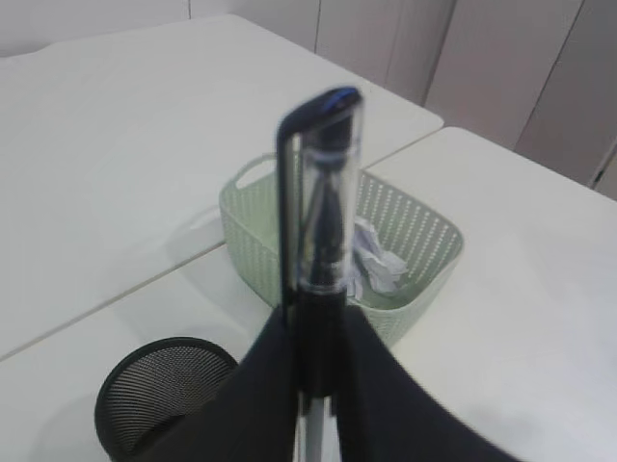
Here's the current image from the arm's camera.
<question>How far into the scene is point (x=84, y=242), counting from the camera, in cm?</question>
<answer>50.0</answer>
<question>i need the depth for point (x=520, y=81)
[cm]</question>
<answer>182.8</answer>
<question>Does the camera see point (x=256, y=167) at a greater distance than point (x=173, y=299)?</question>
<answer>yep</answer>
<question>How much extra depth does point (x=94, y=158) have over point (x=380, y=373), in cm?</question>
<answer>52.8</answer>
